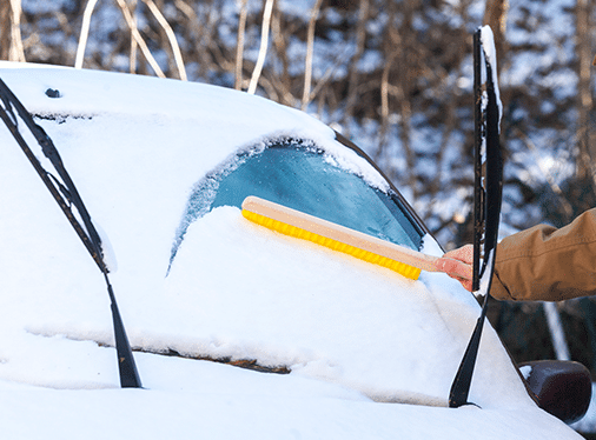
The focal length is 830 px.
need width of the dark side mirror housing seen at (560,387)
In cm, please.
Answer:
around 16.7 cm
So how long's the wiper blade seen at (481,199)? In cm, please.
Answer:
around 66.6 cm
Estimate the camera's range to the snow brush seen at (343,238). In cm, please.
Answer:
around 175.8 cm
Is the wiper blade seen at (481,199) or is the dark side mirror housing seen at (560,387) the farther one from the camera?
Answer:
the dark side mirror housing
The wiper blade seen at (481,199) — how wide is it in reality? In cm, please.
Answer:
around 4.5 cm
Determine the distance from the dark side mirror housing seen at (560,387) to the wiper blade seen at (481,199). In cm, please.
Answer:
around 53.8 cm
